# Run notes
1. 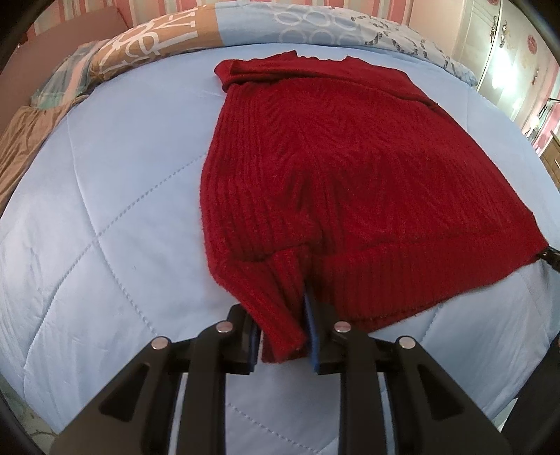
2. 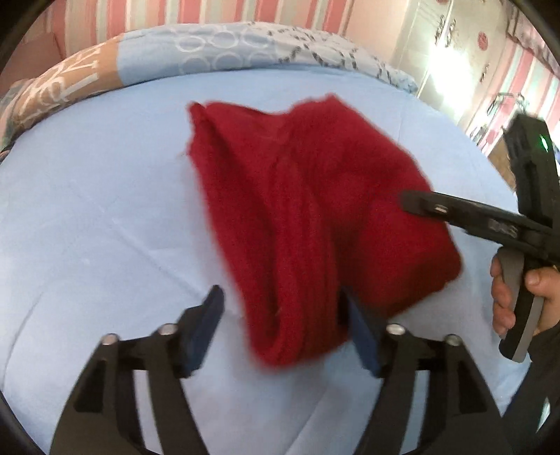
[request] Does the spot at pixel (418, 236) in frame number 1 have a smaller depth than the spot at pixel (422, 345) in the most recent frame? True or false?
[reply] false
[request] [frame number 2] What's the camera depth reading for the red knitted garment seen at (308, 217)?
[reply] 13.1 centimeters
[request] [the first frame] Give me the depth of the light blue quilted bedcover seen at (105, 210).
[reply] 15.9 centimeters
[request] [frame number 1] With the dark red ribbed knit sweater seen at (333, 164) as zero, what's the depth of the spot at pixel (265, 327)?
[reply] -7.5 centimeters
